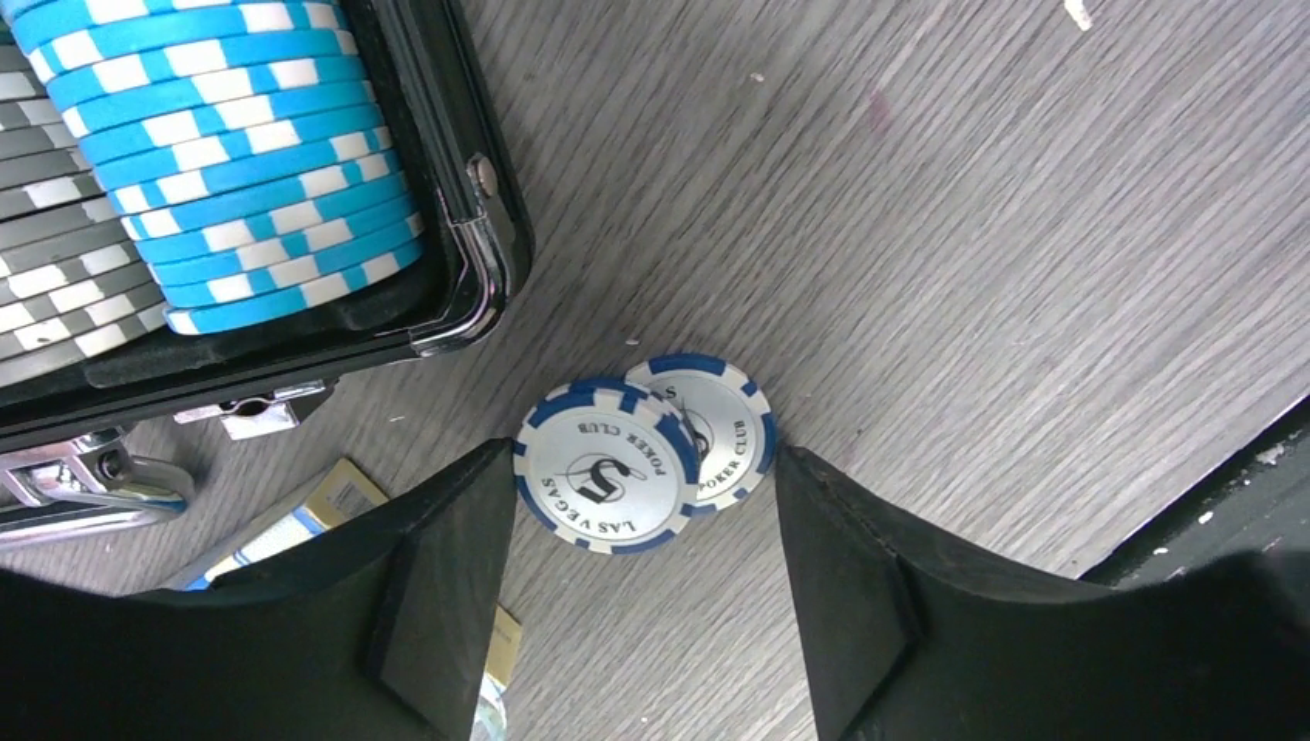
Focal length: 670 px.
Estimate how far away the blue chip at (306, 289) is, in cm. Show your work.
True size ~ 3.5 cm
Endpoints: (172, 328), (415, 259)
Size in pixels = sqrt((415 - 172)**2 + (328 - 259)**2) = 253 px
Distance = focal length * true size / size in pixels = 670 * 3.5 / 253 = 9.3 cm
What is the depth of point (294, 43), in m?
0.085
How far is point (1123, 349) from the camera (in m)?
0.138
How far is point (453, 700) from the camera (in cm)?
10.6
